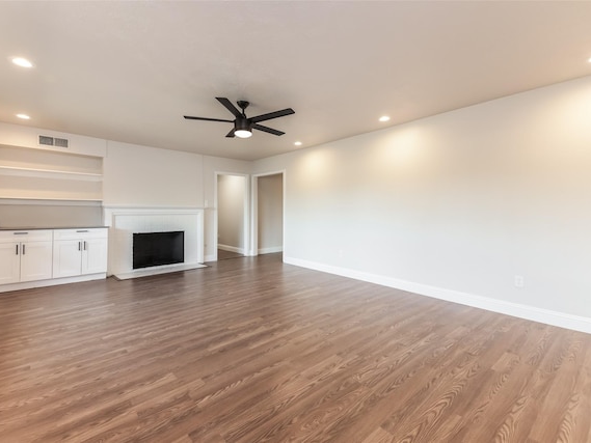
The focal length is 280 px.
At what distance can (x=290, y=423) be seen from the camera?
1651 mm

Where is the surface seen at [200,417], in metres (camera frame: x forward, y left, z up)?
(1.67, 0.57, -1.18)

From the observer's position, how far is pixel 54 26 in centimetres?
204

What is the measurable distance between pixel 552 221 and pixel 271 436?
3604mm

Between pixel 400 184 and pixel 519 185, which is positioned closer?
pixel 519 185

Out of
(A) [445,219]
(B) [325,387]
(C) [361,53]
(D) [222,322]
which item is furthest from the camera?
(A) [445,219]

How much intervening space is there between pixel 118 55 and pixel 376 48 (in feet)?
7.36

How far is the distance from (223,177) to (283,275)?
14.1ft

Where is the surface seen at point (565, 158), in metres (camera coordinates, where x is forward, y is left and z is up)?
(3.13, -2.91, 0.68)

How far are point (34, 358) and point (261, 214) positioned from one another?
19.8ft

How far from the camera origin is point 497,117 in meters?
3.55

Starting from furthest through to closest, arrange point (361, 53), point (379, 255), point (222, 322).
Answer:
1. point (379, 255)
2. point (222, 322)
3. point (361, 53)

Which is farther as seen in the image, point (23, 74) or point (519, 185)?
point (519, 185)

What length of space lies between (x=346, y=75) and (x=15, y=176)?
5.54m

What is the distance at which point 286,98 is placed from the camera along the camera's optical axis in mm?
3389

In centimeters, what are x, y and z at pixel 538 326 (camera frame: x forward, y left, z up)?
(315, -264, -114)

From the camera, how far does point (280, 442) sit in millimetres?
1511

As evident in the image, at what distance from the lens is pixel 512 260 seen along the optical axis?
3467 millimetres

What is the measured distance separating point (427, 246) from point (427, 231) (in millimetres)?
216

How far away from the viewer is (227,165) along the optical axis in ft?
23.1

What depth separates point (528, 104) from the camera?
3329mm

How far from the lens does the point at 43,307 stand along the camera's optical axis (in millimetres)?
3428
